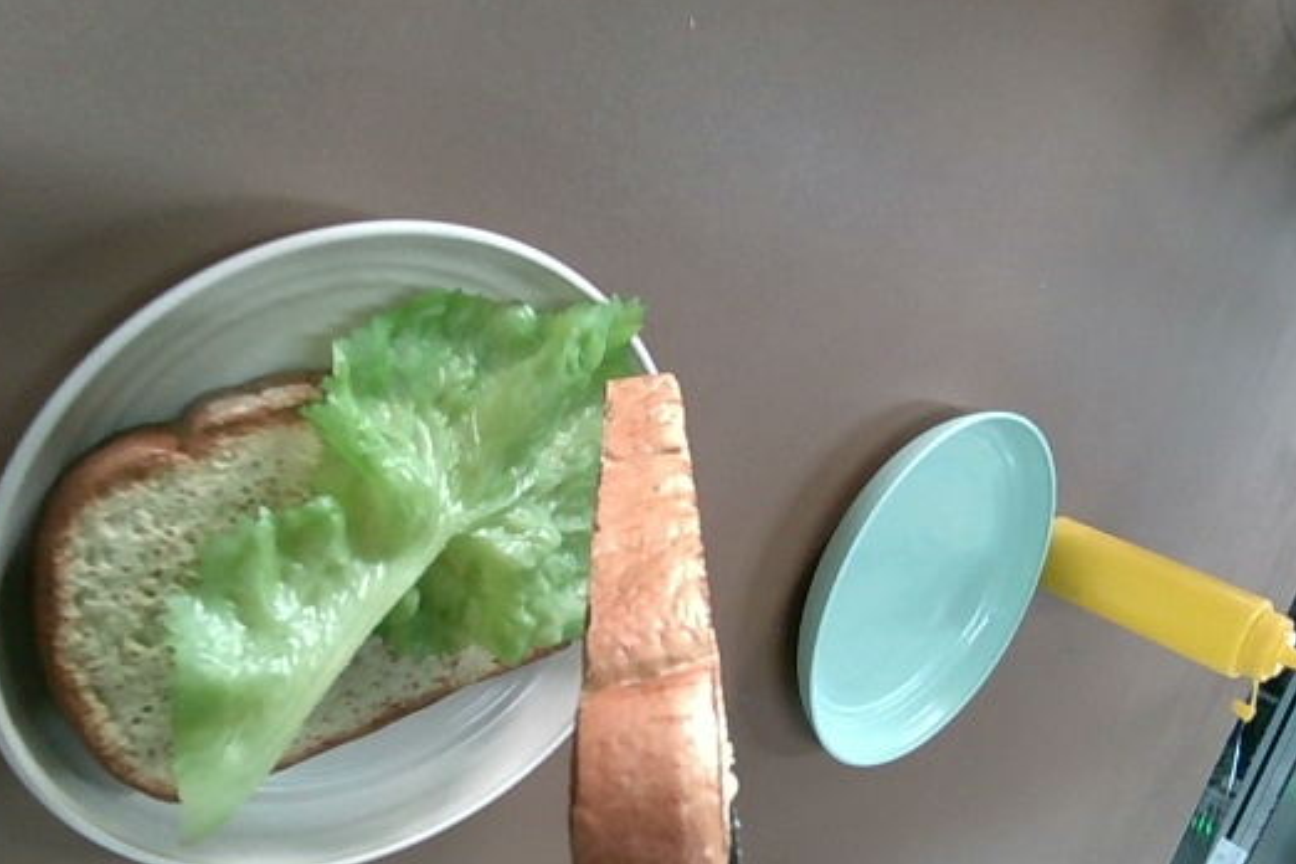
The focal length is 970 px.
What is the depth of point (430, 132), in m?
0.26
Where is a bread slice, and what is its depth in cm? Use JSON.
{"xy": [112, 587], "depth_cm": 22.1}
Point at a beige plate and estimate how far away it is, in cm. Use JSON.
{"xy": [75, 413], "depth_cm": 20.9}
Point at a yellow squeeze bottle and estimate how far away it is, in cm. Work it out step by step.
Position in the image: (1153, 599)
Endpoints: (1173, 650), (1208, 576)
Apparent size = √((1208 - 1173)² + (650 - 576)²) = 82 px
Actual size ≈ 4.7 cm
Distance = focal length × actual size / apparent size = 970 × 4.7 / 82 = 55.6 cm
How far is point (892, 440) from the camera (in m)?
0.46
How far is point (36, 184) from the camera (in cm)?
20.6
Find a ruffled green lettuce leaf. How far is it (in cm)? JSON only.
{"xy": [423, 487], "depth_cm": 24.4}
